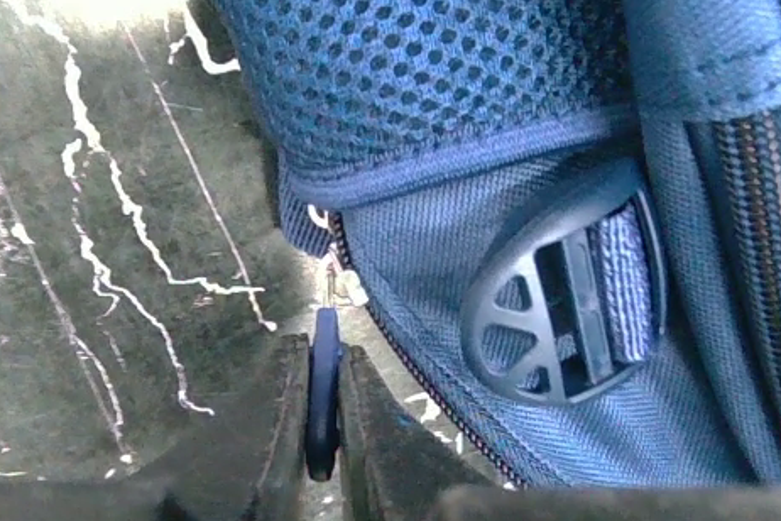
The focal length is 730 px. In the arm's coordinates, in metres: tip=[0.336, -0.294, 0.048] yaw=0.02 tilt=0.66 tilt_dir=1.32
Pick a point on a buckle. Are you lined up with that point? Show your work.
Buckle: pixel (563, 313)
Going straight down, the gripper lands at: (300, 319)
Offset right in the image ≈ 0.035 m
Offset up in the image ≈ 0.017 m
Image right, in the arm's axes = (cos(yaw), sin(yaw)) = (cos(0.02), sin(0.02)) = (1.000, 0.020)
Image up, in the arm's axes = (-sin(yaw), cos(yaw)) = (-0.020, 1.000)
Move = offset right × image right + offset up × image up = 0.035 × (1.000, 0.020) + 0.017 × (-0.020, 1.000) = (0.035, 0.018) m
Target = tip + move = (0.336, -0.294) + (0.035, 0.018) = (0.371, -0.276) m
Length of the move = √(0.035² + 0.018²) = 0.039 m
Lined up (within 0.02 m)? 0.039 ≥ 0.02, so no
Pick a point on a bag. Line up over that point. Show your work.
Bag: pixel (543, 34)
Going straight down, the gripper lands at: (300, 319)
Offset right in the image ≈ 0.032 m
Offset up in the image ≈ 0.062 m
Image right, in the arm's axes = (cos(yaw), sin(yaw)) = (cos(0.02), sin(0.02)) = (1.000, 0.020)
Image up, in the arm's axes = (-sin(yaw), cos(yaw)) = (-0.020, 1.000)
Move = offset right × image right + offset up × image up = 0.032 × (1.000, 0.020) + 0.062 × (-0.020, 1.000) = (0.031, 0.063) m
Target = tip + move = (0.336, -0.294) + (0.031, 0.063) = (0.367, -0.231) m
Length of the move = √(0.031² + 0.063²) = 0.070 m
Lined up to begin with (within 0.02 m)? 0.070 ≥ 0.02, so no
